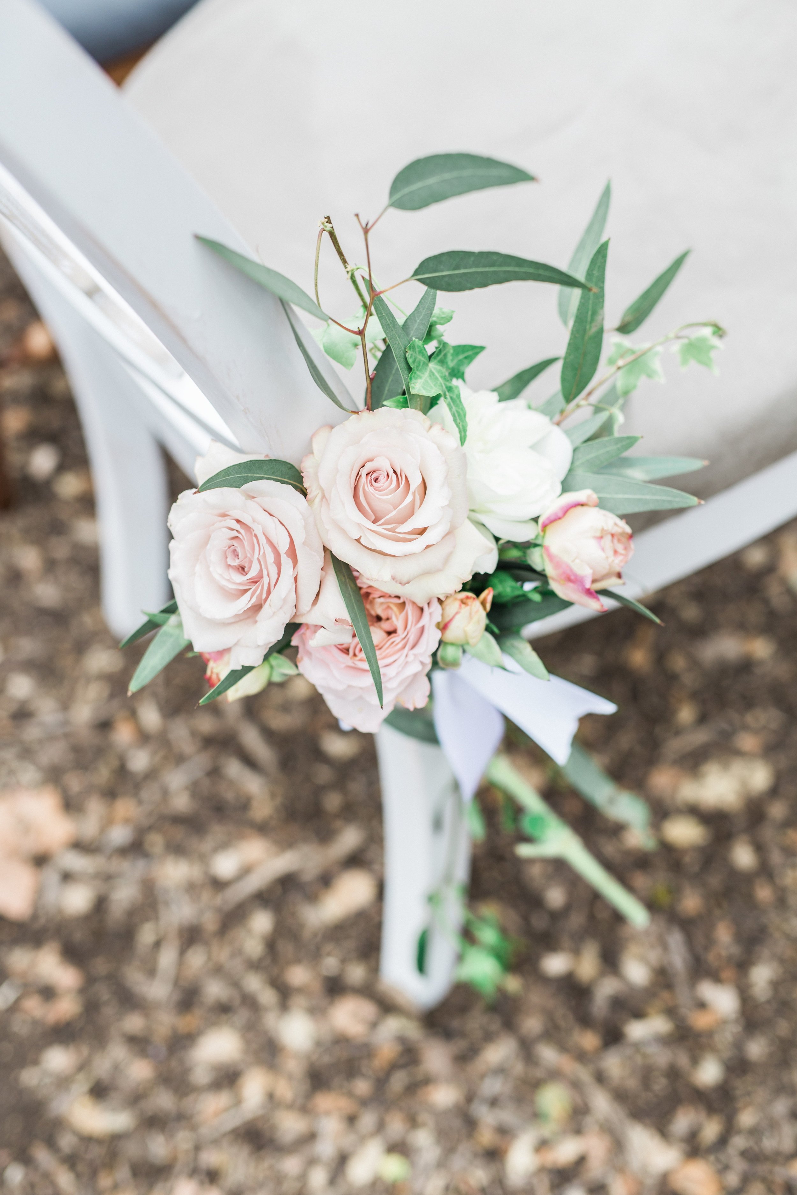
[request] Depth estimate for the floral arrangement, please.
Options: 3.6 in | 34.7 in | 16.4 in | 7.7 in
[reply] 16.4 in
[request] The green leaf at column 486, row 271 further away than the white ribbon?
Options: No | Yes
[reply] No
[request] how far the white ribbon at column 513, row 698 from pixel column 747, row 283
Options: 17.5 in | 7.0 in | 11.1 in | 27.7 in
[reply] 11.1 in
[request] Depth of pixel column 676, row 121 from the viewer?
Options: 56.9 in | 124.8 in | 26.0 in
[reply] 26.0 in
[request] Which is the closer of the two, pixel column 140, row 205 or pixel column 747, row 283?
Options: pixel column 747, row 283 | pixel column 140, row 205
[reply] pixel column 140, row 205
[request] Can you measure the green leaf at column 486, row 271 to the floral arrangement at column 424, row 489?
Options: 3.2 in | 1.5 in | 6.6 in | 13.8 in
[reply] 3.2 in
